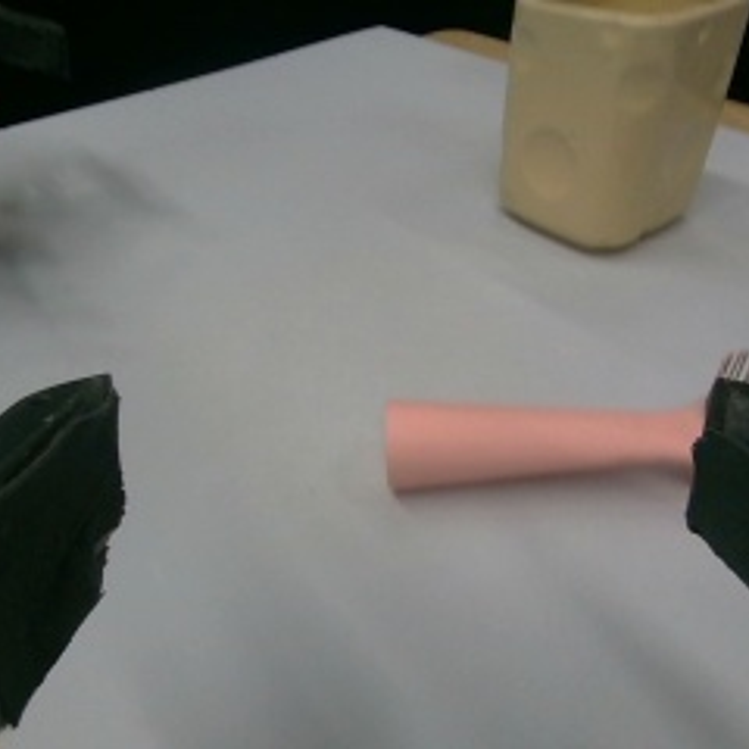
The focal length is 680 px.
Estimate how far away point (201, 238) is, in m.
0.379
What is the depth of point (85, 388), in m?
0.085
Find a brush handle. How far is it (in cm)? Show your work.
Pixel: (460, 444)
Opposite edges: (546, 410), (546, 475)
Apparent size = 475 − 410 = 65 px
True size ≈ 2.1 cm
Distance from the camera = focal length × true size ÷ apparent size = 680 × 2.1 ÷ 65 = 22.0 cm
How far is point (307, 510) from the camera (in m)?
0.232
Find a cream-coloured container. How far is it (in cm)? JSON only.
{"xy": [619, 76], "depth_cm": 28.0}
